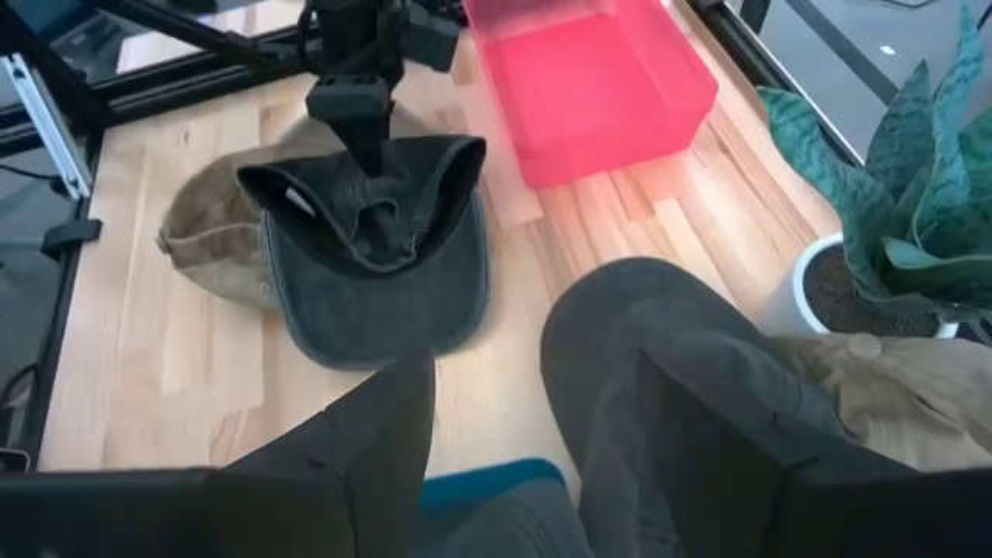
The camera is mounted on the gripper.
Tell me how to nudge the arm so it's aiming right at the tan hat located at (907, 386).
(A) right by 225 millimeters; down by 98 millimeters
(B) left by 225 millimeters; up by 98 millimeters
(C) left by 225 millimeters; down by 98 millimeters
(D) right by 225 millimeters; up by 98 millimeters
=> (A)
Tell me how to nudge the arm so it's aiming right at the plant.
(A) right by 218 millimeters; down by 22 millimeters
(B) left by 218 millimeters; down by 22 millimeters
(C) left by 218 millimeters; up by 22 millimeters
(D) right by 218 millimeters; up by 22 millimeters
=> (D)
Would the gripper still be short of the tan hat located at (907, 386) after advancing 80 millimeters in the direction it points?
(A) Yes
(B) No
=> (A)
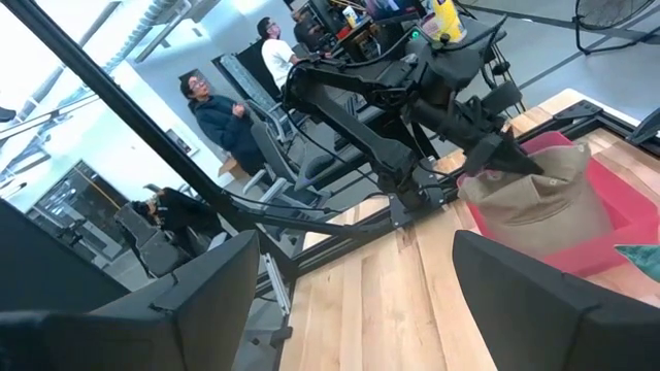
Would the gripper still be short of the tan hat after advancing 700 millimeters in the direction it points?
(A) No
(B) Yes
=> (A)
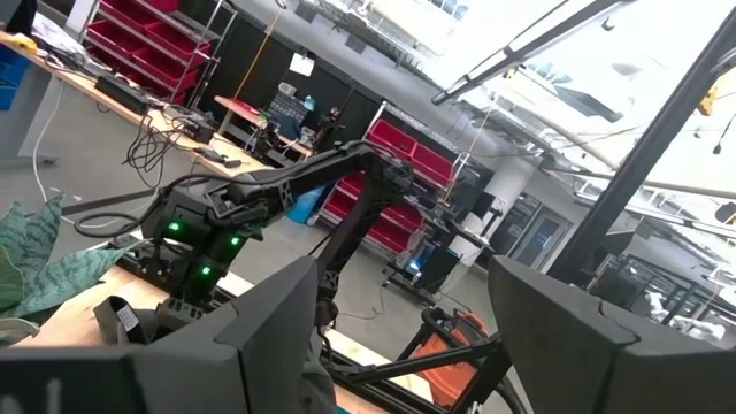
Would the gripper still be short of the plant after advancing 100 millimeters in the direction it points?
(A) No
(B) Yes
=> (B)
